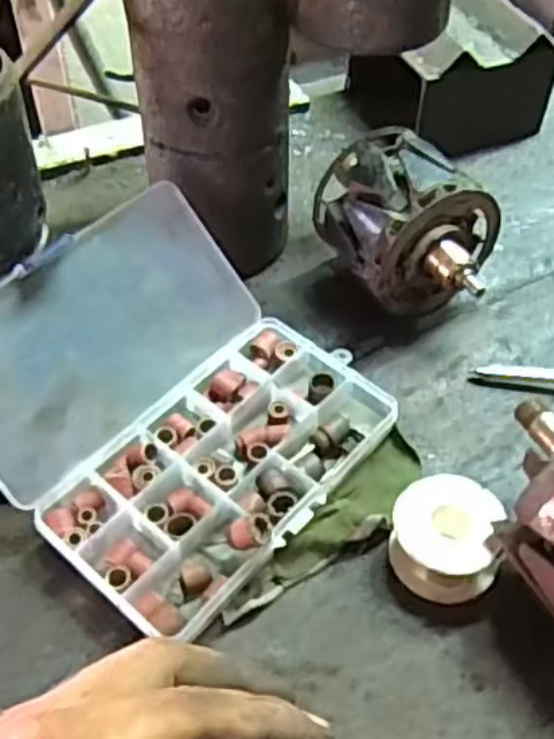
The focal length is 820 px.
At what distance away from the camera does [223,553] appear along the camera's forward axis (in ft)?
1.320

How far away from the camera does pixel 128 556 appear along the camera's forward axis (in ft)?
1.274

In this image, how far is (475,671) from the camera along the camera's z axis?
0.375m

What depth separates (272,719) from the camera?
0.253 metres

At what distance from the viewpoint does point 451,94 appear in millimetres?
575

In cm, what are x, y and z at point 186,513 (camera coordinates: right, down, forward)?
(-4.4, 7.0, 40.1)

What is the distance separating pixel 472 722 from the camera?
1.179ft

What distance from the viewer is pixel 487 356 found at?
0.491 metres

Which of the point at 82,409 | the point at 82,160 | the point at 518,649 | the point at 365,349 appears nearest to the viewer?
the point at 518,649

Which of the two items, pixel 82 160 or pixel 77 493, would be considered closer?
pixel 77 493

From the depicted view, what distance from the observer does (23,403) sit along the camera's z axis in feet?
1.356

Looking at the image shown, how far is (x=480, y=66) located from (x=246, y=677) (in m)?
0.456

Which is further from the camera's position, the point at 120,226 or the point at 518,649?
the point at 120,226

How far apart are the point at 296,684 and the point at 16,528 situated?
6.33 inches

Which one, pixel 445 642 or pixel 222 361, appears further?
pixel 222 361

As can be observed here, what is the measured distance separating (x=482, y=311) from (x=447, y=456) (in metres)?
0.117

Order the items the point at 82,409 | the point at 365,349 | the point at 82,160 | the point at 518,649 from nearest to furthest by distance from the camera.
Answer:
1. the point at 518,649
2. the point at 82,409
3. the point at 365,349
4. the point at 82,160

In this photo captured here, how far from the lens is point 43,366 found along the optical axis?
42.2 centimetres

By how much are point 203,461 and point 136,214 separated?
0.141 metres

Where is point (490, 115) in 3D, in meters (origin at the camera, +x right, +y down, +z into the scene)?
(0.161, -0.192, 0.609)

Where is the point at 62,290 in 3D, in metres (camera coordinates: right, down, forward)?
(-0.113, -0.042, 0.430)

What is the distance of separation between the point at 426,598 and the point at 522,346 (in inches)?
6.89

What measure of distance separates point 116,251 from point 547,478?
9.83 inches
